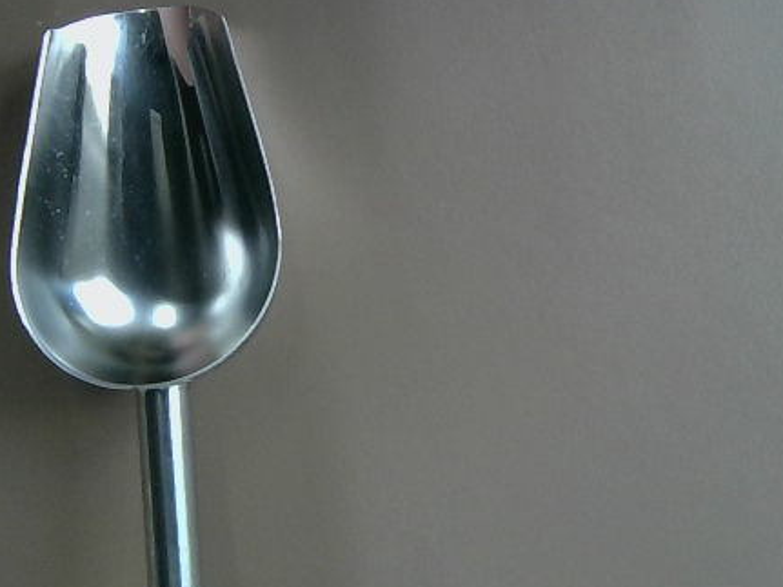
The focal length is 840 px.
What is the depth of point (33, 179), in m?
0.31
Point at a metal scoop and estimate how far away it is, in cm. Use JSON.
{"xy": [151, 218], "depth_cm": 31.4}
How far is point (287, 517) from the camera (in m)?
0.34
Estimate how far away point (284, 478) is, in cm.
33.6
